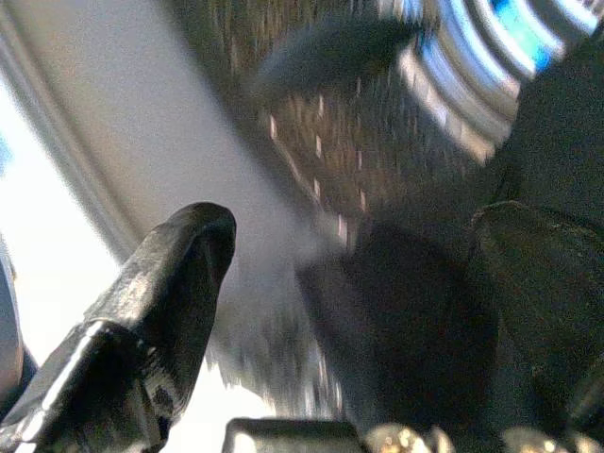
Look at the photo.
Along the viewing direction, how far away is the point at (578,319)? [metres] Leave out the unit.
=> 0.067
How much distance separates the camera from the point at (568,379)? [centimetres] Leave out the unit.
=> 6.7
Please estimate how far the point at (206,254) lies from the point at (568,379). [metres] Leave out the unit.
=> 0.071
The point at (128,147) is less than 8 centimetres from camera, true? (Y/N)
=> N
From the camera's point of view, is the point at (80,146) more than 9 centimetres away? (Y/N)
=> Y
